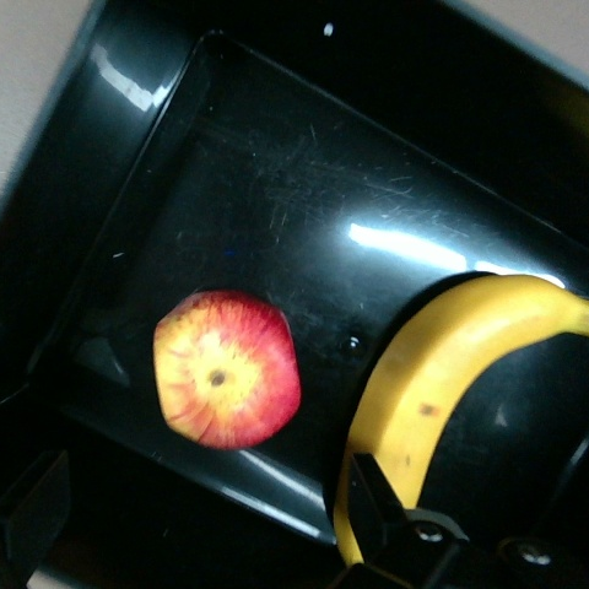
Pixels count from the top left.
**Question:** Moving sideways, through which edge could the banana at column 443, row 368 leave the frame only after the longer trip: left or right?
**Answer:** Left.

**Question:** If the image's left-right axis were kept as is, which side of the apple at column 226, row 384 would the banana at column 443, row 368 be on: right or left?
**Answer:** Right.

